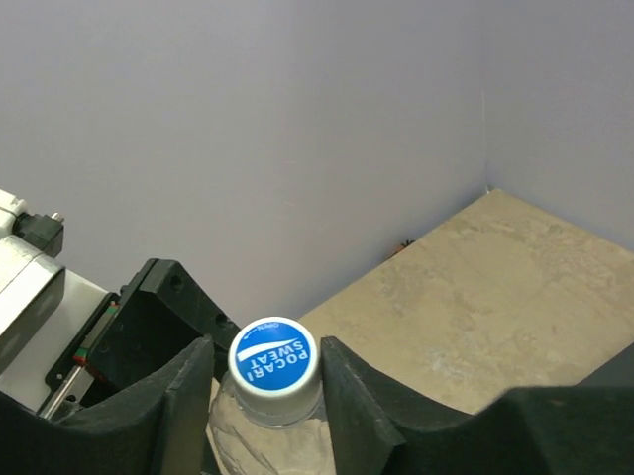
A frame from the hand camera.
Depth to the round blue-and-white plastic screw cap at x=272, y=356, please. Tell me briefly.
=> The camera is separated from the round blue-and-white plastic screw cap at x=272, y=356 by 13.6 cm.
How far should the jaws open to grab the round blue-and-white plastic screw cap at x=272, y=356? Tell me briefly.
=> Width-wise, the round blue-and-white plastic screw cap at x=272, y=356 comes in at 2.7 cm.
